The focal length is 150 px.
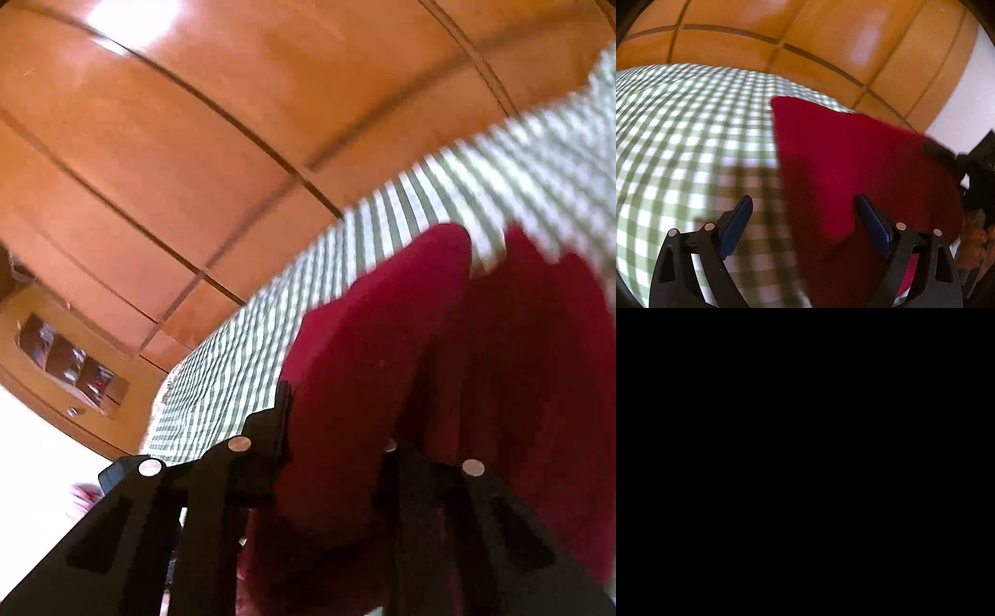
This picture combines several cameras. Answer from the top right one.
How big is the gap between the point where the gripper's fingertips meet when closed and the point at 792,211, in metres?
0.024

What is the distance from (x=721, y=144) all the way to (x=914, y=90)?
2.722ft

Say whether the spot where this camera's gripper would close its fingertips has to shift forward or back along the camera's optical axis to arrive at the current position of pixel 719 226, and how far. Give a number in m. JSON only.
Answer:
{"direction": "back", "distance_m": 0.064}

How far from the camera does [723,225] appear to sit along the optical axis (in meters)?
0.068

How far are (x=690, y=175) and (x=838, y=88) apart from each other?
52.3cm

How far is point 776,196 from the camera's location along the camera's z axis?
150mm

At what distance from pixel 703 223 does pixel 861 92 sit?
61.9 centimetres

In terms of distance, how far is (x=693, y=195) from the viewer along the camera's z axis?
0.101 m

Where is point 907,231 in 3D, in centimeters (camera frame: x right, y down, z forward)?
(5.8, 4.2, 6.0)

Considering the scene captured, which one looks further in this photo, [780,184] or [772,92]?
[772,92]

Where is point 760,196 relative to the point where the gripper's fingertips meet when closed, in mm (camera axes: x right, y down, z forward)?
(-47, 3, 10)

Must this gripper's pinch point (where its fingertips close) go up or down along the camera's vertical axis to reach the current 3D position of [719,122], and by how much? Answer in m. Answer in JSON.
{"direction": "up", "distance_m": 0.089}

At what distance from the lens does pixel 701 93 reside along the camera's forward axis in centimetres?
20.8

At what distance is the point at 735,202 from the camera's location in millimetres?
122

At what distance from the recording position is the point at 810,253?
0.373 feet

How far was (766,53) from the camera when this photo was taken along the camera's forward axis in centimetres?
34.4

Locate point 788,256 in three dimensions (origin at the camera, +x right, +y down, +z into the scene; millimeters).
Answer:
(-17, 87, 109)

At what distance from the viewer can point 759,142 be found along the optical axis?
0.197m

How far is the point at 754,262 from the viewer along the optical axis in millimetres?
91

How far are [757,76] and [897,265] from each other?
1.530 ft

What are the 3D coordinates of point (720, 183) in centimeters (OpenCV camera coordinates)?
(-8.7, 2.4, 12.7)

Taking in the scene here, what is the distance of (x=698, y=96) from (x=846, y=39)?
0.452 meters

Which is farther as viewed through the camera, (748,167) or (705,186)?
(748,167)

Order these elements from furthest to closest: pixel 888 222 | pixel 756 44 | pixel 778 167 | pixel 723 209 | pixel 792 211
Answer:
pixel 756 44
pixel 778 167
pixel 792 211
pixel 723 209
pixel 888 222

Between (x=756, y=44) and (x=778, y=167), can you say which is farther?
(x=756, y=44)

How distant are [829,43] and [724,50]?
0.327 metres

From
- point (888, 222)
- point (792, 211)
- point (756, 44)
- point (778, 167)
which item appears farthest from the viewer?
point (756, 44)
